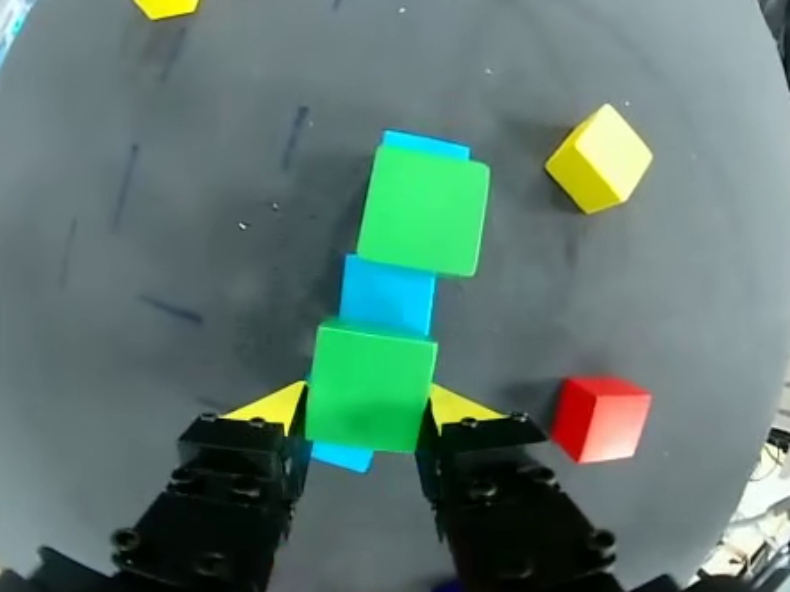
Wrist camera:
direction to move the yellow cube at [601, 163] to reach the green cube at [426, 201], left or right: left
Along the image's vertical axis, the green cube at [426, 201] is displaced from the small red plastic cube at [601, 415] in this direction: up.
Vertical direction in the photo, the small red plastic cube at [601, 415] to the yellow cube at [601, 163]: up.
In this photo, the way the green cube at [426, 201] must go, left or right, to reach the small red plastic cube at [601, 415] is right.
